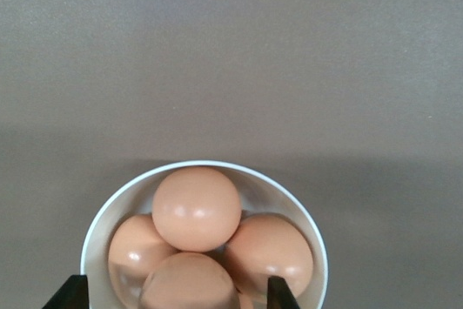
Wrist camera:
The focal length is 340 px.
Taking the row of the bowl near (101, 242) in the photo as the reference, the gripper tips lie below it.
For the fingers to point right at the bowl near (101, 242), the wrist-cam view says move up.
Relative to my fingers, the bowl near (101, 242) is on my left.
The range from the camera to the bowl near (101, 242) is 173 mm.
